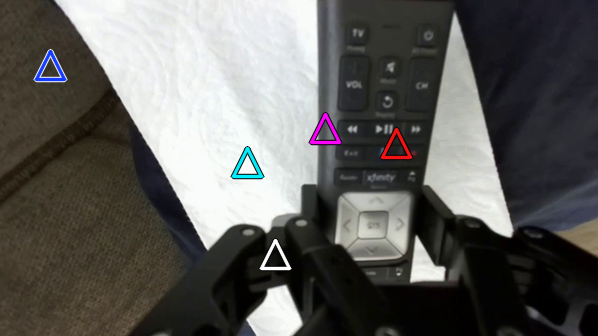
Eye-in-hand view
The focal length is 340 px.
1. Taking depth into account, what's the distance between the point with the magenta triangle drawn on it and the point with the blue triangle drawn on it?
18.8 cm.
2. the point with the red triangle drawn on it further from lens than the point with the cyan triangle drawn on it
No.
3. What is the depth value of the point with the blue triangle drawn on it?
21.6 cm.
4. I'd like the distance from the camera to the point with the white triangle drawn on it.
11.6 cm.
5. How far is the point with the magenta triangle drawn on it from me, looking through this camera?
14.6 cm.
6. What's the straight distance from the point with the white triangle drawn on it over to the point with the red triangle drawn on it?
7.1 cm.
